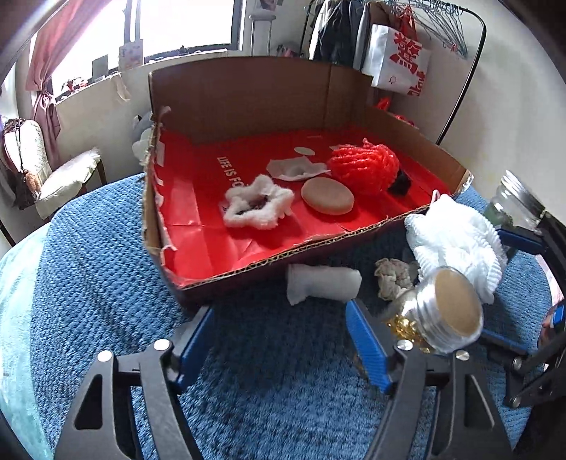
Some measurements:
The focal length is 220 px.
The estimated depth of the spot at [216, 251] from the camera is 158 millimeters.
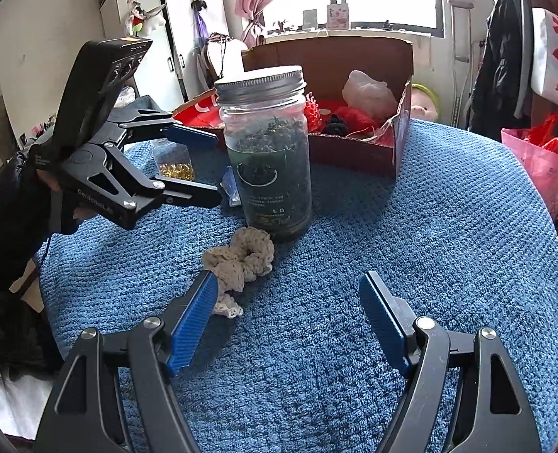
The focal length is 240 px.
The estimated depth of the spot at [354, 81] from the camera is 307 millimeters.
